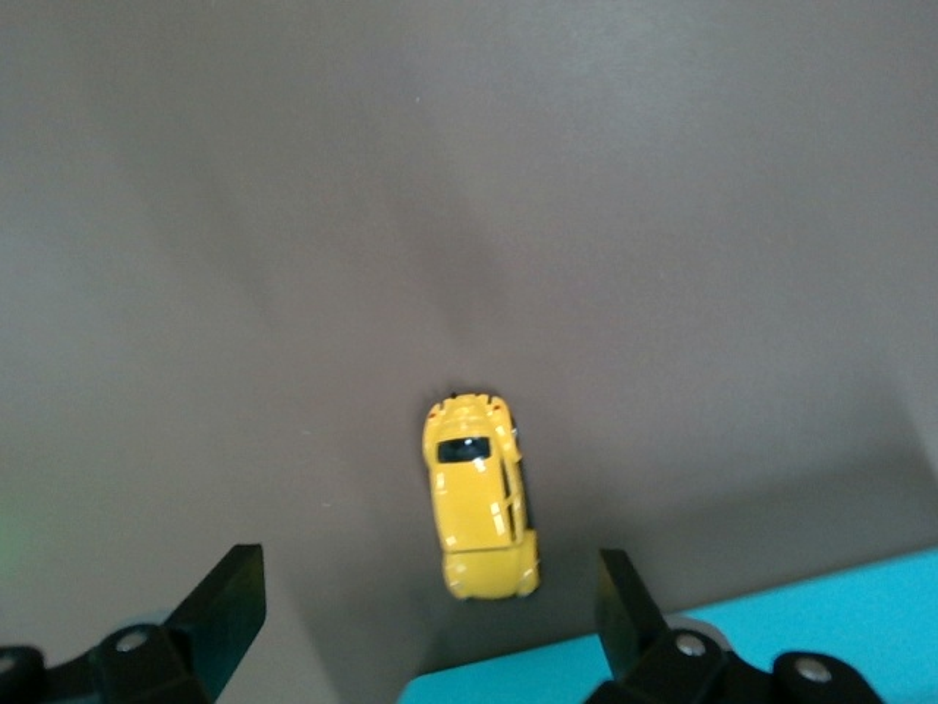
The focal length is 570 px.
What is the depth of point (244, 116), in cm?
28.2
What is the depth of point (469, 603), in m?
0.305
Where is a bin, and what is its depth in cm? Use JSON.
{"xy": [762, 629], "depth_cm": 24.6}
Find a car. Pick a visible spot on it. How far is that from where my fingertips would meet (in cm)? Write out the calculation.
Where the fingertips would meet: pixel (435, 560), depth ≈ 16.4 cm
Car: pixel (478, 515), depth ≈ 26.3 cm
Ahead = object depth - fingertip depth = 26.3 - 16.4 = 9.9 cm
Right of the fingertips ≈ 1.4 cm
Down from the fingertips ≈ 1.5 cm
Straight-line distance = √(ahead² + right² + down²) = √(9.9² + 1.4² + 1.5²) = 10.1 cm
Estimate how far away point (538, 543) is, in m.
0.294
